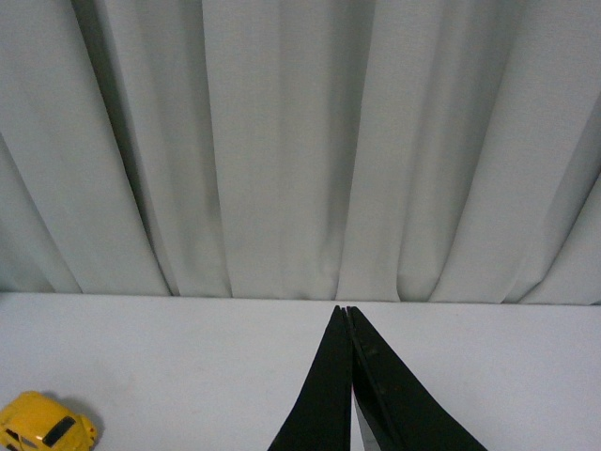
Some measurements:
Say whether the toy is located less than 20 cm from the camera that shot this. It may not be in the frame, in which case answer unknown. no
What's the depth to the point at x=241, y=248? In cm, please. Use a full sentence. The point at x=241, y=248 appears at a camera distance of 44.3 cm.
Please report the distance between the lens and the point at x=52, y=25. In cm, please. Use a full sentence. Along the camera's viewing axis, the point at x=52, y=25 is 30.8 cm out.
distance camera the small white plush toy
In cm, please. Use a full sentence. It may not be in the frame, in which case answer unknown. unknown
